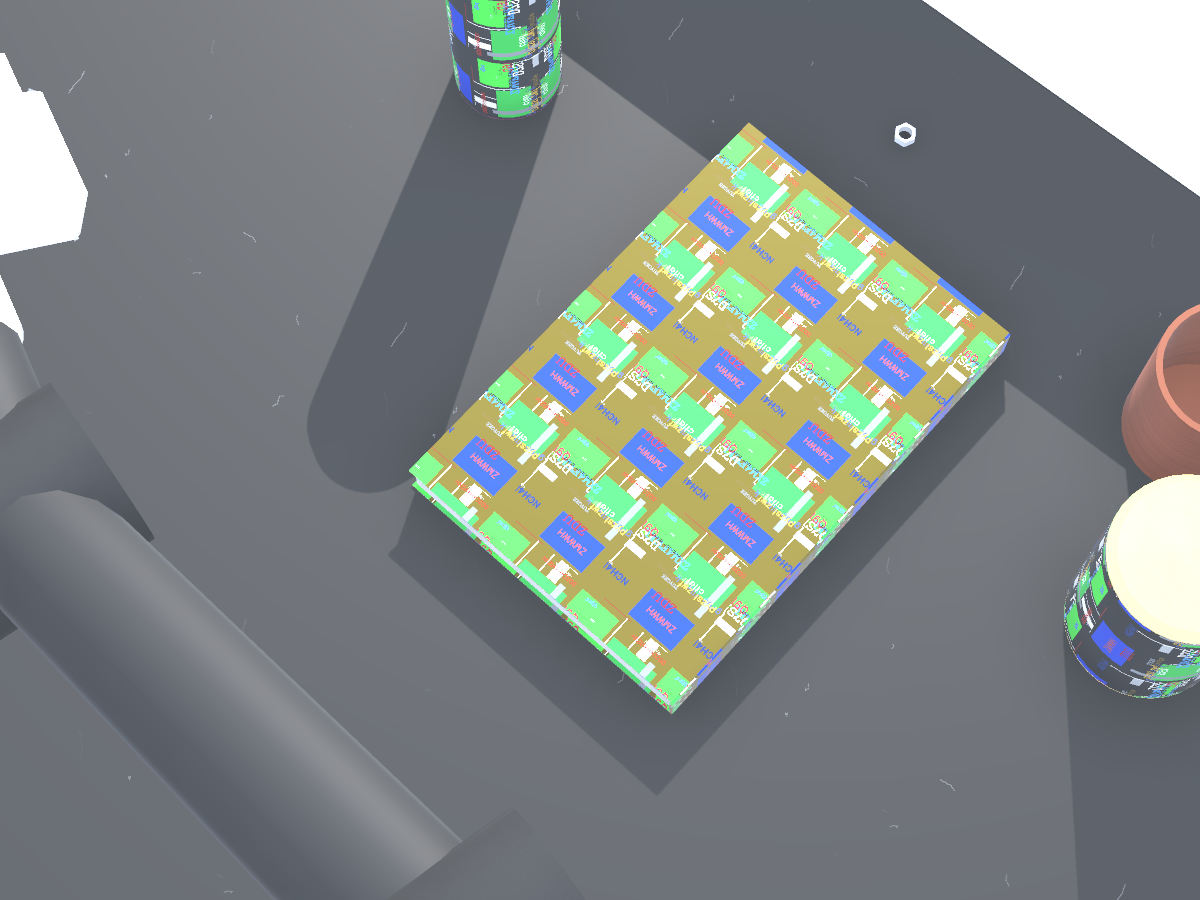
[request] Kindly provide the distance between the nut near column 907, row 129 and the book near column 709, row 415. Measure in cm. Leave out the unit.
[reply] 18.6
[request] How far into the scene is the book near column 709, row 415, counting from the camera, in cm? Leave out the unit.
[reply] 115.5
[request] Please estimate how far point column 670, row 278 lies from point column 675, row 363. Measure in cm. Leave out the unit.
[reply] 4.3
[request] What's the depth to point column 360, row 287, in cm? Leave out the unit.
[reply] 120.1
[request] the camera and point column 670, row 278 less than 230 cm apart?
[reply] Yes
